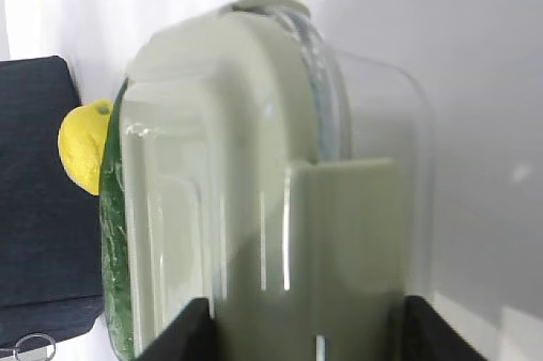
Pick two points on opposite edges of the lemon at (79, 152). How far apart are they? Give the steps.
Physical span ≈ 5.0 cm
Edge pixels: (75, 182), (87, 105)
Span in pixels = √((87 − 75)² + (182 − 105)²) = 78 px
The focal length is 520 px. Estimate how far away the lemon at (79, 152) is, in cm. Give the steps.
Distance = focal length × physical span / span in pixels = 520 × 5.0 / 78 = 33.3 cm
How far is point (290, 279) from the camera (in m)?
0.095
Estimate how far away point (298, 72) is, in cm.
9.3
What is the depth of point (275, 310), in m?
0.098
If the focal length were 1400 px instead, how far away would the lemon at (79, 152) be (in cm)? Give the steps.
Distance = focal length × physical span / span in pixels = 1400 × 5.0 / 78 = 89.7 cm
